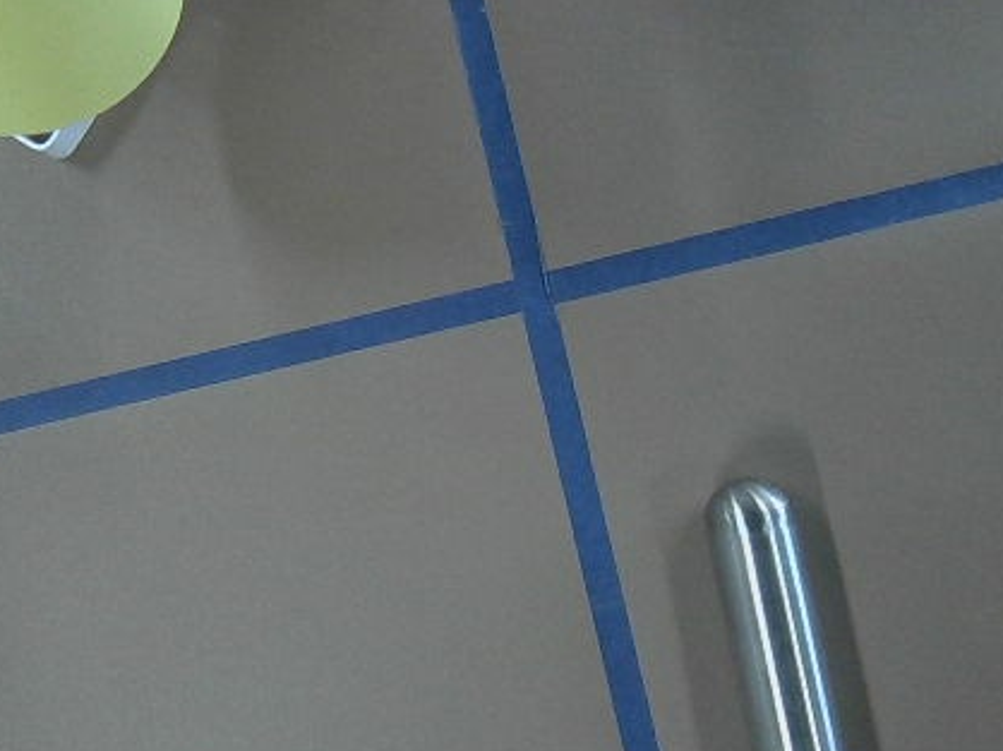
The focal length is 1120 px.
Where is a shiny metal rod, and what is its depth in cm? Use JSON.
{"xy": [761, 555], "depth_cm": 31.0}
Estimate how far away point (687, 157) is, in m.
0.32
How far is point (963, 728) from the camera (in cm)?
30.8
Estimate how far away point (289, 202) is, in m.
0.33
